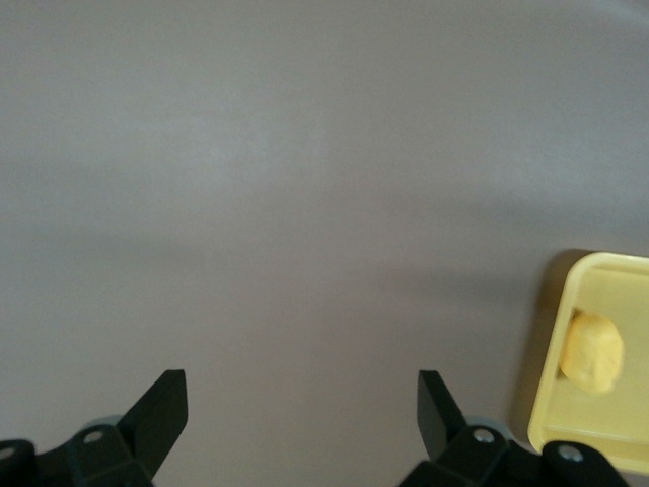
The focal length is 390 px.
Depth to the tray at pixel (616, 419), please. Give it in inches.
Answer:
19
Report the point-to-point distance between point (466, 379) and the tray at pixel (616, 419). Give it in inches.
Answer:
7
Could you work out the distance between point (609, 336) and point (211, 298), in inches?
Answer:
18
